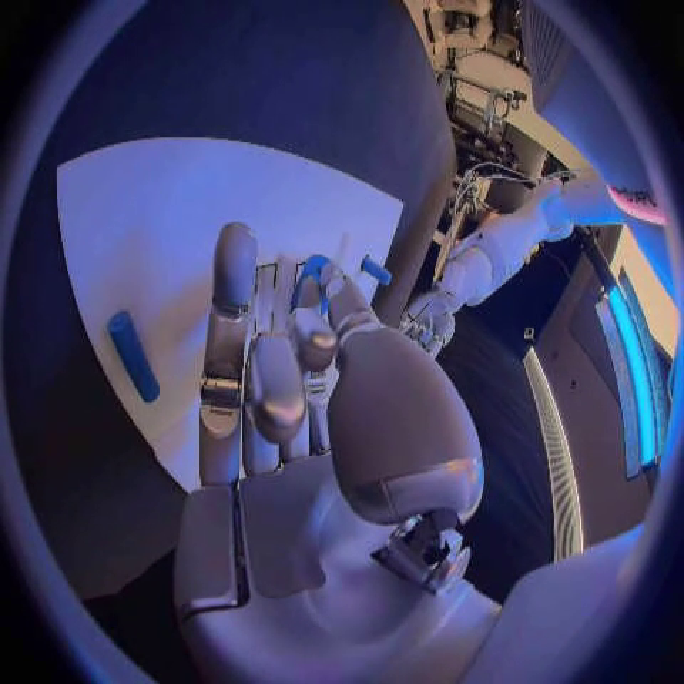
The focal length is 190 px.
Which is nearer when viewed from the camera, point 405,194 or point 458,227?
point 405,194

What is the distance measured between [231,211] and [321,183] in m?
0.081

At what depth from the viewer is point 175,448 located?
0.435 ft

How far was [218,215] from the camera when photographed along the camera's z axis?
0.092 metres

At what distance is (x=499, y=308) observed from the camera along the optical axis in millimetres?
2012

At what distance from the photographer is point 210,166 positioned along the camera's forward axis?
0.073m

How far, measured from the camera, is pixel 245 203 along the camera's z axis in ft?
0.333

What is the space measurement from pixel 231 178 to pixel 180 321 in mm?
77

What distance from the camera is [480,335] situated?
1.931 meters

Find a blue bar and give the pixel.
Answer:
(131, 355)

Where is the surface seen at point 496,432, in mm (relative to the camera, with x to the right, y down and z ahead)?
(1163, 533, 1069)

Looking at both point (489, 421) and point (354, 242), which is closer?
point (354, 242)

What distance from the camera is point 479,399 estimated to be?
4.057 feet

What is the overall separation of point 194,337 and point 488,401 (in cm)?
178.1

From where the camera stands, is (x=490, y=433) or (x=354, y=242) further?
(x=490, y=433)

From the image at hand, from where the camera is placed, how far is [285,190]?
0.393 feet

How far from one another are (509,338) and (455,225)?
1.724m

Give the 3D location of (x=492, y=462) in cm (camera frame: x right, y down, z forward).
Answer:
(99.0, 62.0, 90.7)
